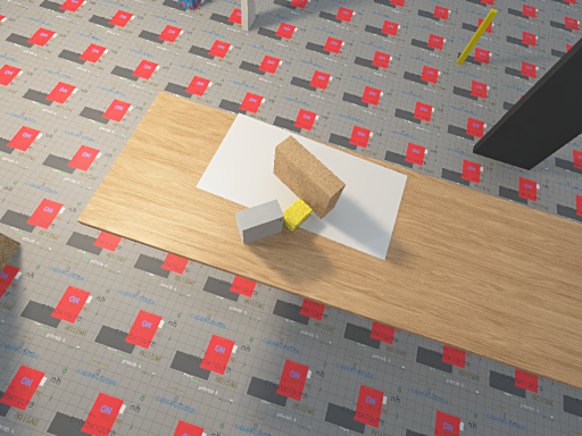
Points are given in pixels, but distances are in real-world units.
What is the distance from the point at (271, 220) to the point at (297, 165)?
7.3 inches.
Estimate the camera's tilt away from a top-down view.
24°.
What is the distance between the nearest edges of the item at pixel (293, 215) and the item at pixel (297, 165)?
0.5 inches.
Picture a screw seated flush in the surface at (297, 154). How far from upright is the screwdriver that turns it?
1°.
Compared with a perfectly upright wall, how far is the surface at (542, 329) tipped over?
90°.
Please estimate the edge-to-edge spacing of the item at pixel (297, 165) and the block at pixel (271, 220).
4.1 inches.
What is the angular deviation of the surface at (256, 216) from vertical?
90°.
